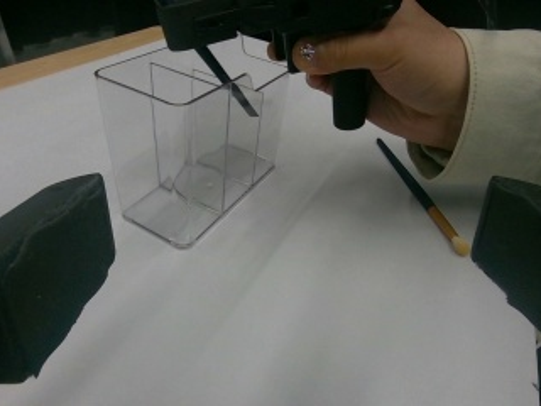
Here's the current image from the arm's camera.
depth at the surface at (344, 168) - 34 centimeters
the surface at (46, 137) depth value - 32 centimeters
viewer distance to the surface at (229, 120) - 22 centimeters
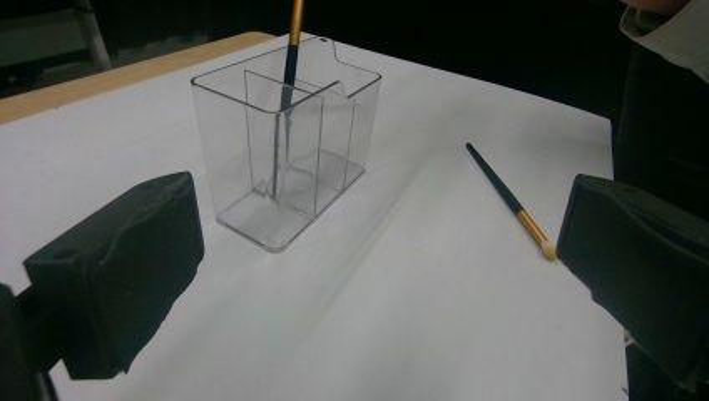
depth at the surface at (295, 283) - 22 centimeters
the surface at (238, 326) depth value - 20 centimeters
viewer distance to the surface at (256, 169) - 21 centimeters
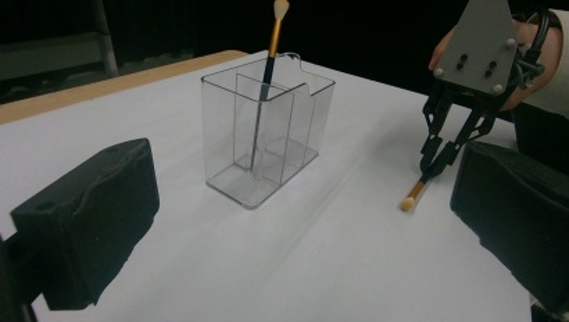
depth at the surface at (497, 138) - 45 centimeters
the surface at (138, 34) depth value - 220 centimeters
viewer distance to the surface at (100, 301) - 18 centimeters
